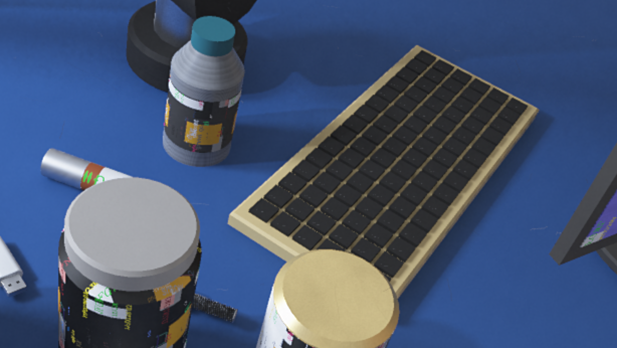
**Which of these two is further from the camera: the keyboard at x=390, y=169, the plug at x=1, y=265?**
the keyboard

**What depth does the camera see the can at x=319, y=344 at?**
0.412 m

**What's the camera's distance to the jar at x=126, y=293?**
0.417 m

